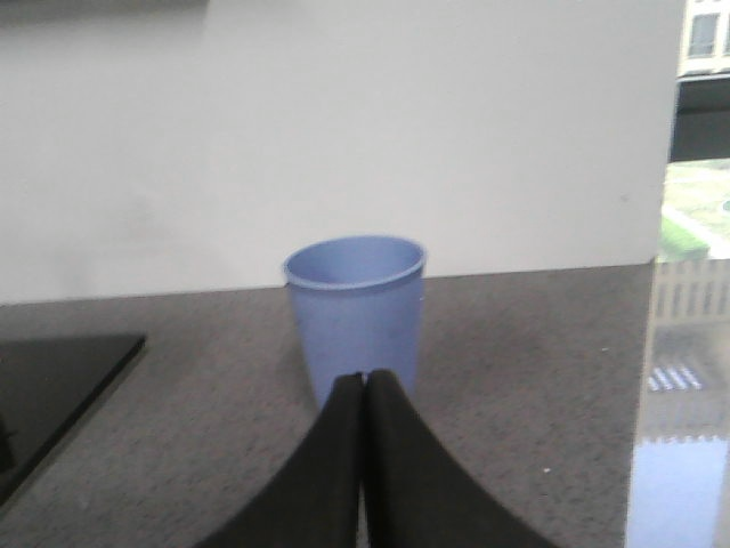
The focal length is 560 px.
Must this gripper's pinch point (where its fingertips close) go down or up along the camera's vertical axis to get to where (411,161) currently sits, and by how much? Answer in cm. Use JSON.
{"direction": "up", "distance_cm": 12.5}

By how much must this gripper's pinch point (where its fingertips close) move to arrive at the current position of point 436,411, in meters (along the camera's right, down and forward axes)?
(0.042, 0.063, 0.238)

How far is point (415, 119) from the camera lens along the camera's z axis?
505 mm

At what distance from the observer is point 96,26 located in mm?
496

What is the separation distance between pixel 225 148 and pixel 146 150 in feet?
0.247

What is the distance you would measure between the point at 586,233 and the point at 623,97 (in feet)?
0.413

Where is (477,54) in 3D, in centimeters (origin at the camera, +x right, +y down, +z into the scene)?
(9.3, -17.9, 48.4)

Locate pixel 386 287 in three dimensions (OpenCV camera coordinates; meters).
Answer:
(0.009, 0.013, 0.284)

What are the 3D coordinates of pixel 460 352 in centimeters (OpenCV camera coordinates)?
(6.9, 6.8, 42.4)

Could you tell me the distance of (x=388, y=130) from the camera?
51.1cm

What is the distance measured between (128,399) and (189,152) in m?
0.237

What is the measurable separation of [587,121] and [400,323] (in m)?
0.307

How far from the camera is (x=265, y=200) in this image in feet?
1.781

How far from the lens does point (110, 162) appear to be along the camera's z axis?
538 millimetres

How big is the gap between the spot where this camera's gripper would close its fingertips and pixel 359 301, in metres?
0.166

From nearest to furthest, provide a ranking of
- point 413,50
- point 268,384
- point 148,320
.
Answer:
1. point 268,384
2. point 413,50
3. point 148,320

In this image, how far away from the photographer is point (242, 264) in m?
0.570

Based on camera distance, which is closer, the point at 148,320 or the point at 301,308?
the point at 301,308

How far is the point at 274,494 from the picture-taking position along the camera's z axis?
0.234 ft

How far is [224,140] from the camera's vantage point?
0.523m

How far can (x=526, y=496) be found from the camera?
0.931 ft

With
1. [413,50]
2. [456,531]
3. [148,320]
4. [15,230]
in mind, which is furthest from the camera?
[15,230]

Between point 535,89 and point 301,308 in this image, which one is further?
point 535,89

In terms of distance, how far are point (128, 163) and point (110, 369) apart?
0.208 metres

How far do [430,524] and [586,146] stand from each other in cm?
49.8

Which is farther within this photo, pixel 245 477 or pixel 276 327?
pixel 276 327

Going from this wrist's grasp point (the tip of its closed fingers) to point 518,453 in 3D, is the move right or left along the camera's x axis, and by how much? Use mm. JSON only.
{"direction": "right", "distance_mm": 82}
